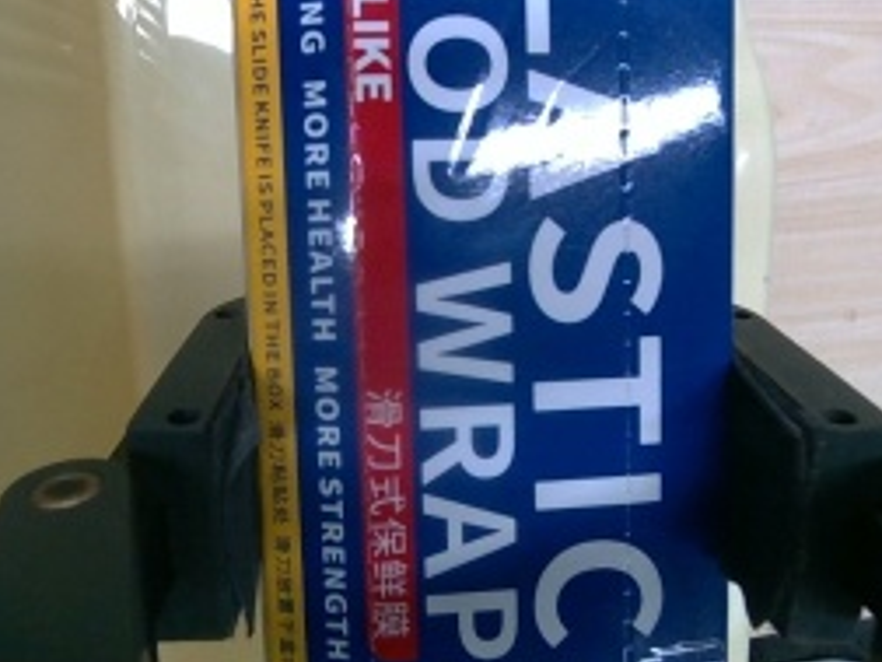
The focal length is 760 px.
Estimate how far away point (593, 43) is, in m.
0.08
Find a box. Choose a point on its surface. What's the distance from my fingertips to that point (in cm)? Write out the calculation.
Where the fingertips would meet: pixel (464, 351), depth ≈ 11.4 cm
Box: pixel (484, 22), depth ≈ 7.9 cm
Ahead = object depth - fingertip depth = 7.9 - 11.4 = -3.5 cm
Right of the fingertips ≈ -0.1 cm
Down from the fingertips ≈ -3.7 cm
Distance = √(ahead² + right² + down²) = √((-3.5)² + (-0.1)² + (-3.7)²) = 5.1 cm
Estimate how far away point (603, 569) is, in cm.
8.5
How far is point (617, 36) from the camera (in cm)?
8.1
